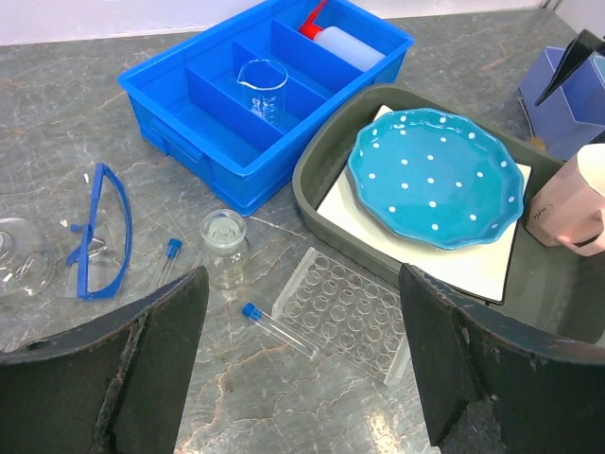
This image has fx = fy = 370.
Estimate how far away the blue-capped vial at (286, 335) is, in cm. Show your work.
Real span ≈ 8.7 cm
Edges: (243, 307), (318, 355)
Span in pixels = √((318 - 243)² + (355 - 307)²) = 89 px
Depth = focal length × real span / span in pixels = 370 × 8.7 / 89 = 36.2 cm
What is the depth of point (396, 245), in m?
0.394
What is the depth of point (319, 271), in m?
0.401
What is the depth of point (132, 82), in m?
0.411
